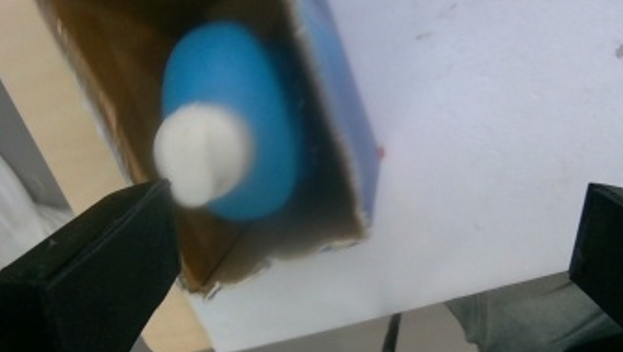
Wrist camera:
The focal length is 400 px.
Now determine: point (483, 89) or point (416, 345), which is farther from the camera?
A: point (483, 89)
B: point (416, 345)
B
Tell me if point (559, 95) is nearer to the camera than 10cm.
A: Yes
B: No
B
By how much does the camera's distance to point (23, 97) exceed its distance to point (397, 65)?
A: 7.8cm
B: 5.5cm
A
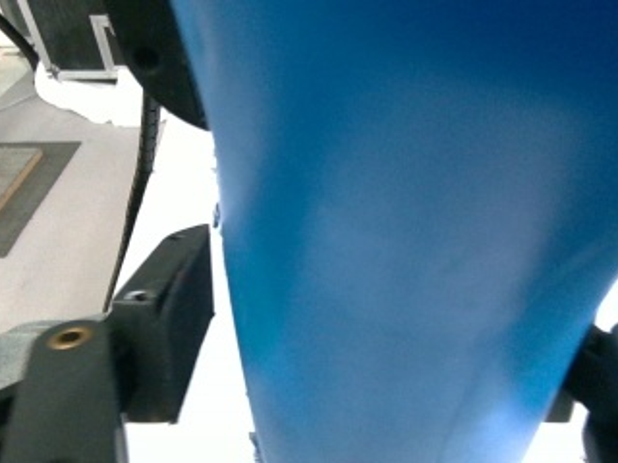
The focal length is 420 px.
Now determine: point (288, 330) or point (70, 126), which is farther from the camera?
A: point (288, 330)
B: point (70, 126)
B
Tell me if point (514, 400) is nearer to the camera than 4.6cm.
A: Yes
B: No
B
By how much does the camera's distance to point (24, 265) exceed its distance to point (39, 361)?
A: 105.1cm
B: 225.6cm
A
